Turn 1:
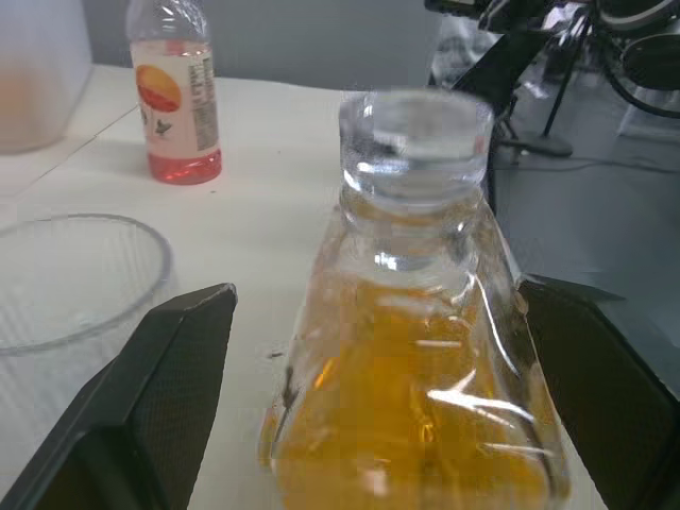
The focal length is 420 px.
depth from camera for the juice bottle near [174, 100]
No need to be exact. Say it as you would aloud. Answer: Thirty-three centimetres.
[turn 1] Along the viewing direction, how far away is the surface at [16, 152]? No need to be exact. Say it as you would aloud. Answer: Thirty-eight centimetres.
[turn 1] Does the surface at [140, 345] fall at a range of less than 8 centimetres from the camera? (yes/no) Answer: Yes.
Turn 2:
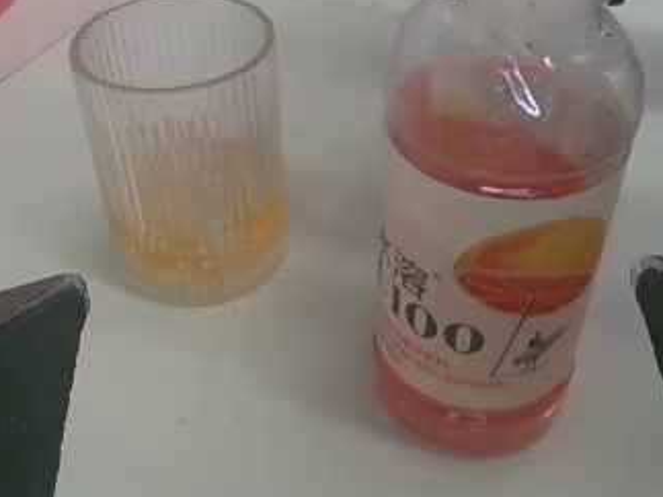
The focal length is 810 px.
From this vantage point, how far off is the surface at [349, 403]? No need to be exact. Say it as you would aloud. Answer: Twenty-seven centimetres.
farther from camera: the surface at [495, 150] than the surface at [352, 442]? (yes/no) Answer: No.
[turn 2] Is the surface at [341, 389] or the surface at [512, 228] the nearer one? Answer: The surface at [512, 228].
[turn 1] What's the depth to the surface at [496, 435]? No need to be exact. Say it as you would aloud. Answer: Eight centimetres.
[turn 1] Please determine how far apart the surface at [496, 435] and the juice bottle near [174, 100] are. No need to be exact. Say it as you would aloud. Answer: Thirty-three centimetres.
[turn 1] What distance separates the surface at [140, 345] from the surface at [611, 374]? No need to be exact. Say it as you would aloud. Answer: Seven centimetres.
